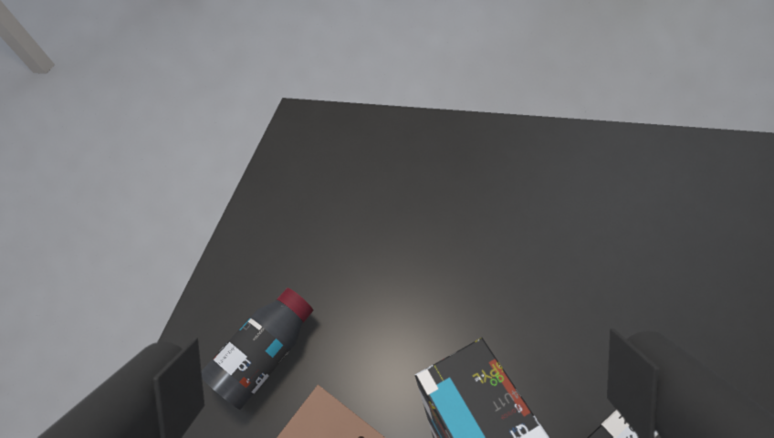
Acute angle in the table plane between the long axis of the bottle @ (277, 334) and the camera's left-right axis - 53 deg
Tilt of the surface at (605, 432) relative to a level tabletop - 0 deg
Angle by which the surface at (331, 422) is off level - 0 deg
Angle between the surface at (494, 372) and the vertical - 90 deg
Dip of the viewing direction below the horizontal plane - 55 deg
